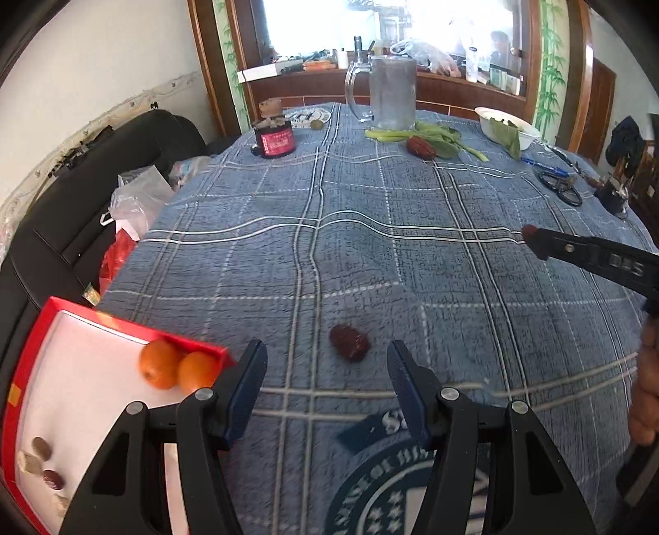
**Question:** What would you say the width of the dark red date is? [mm]
**Answer:** about 27 mm

**Question:** Which object lies further away from the lens, the dark red date or the dark red jar?
**Answer:** the dark red jar

**Question:** How much distance separates the camera from the red tray? [mm]
**Answer:** about 146 mm

